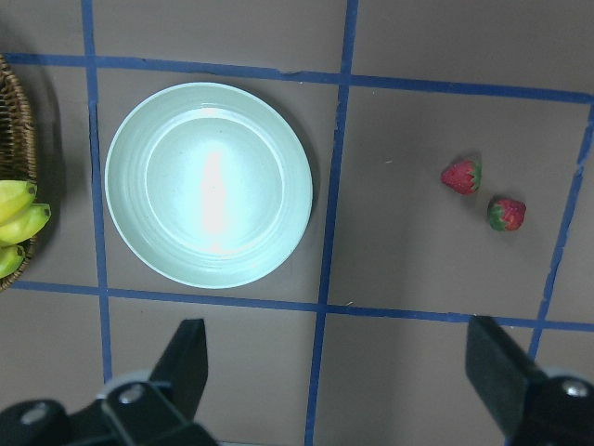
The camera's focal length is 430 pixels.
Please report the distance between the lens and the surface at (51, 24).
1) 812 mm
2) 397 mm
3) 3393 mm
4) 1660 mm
2
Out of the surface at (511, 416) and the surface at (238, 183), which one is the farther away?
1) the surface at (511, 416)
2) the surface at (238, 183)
2
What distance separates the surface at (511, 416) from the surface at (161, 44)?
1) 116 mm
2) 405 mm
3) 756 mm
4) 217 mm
2
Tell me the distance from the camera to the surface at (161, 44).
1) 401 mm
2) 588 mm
1
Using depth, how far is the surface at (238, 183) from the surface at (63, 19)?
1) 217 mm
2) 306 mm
1
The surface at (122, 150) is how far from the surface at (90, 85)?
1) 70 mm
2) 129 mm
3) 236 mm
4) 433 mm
1
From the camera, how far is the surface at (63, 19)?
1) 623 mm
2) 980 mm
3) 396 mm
3
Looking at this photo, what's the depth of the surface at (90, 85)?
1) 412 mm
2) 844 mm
1
